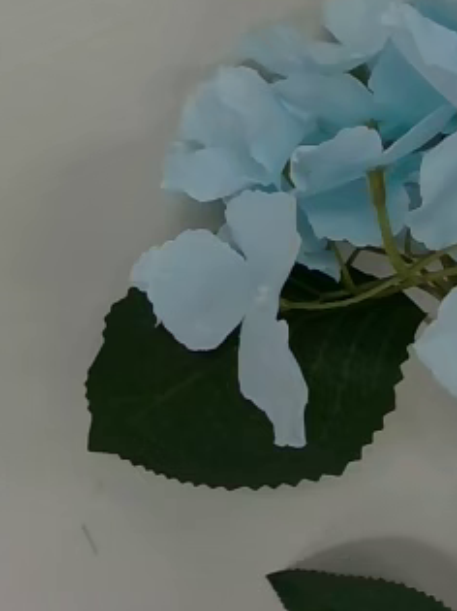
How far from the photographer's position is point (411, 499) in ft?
0.919

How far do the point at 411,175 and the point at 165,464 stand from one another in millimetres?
107

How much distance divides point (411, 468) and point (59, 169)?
16.0 cm

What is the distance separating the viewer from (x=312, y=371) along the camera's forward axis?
0.659 feet

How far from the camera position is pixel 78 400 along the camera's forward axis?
0.825 feet

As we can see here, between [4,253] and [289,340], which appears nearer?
[289,340]

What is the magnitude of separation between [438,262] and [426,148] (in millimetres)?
39

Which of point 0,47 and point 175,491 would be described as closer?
point 0,47

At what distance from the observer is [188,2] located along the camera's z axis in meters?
0.227

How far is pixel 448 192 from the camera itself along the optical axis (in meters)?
0.169

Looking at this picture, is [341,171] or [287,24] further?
[287,24]

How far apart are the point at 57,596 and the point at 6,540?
0.088 ft

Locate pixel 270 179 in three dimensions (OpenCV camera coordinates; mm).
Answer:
(10, -32, 189)

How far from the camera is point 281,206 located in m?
0.180

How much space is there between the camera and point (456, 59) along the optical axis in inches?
6.52

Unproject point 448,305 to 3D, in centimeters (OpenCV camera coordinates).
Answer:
(4.5, 0.0, 15.6)

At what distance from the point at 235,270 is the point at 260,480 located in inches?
2.29

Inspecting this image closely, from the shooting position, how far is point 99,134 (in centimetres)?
23.2

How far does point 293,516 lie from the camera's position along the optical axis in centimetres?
27.4

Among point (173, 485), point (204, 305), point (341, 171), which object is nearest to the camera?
point (341, 171)

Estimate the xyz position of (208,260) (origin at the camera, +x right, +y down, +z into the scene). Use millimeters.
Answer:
(-5, -12, 201)

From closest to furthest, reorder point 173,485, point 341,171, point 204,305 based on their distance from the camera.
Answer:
point 341,171
point 204,305
point 173,485

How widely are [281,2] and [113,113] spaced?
0.064 m
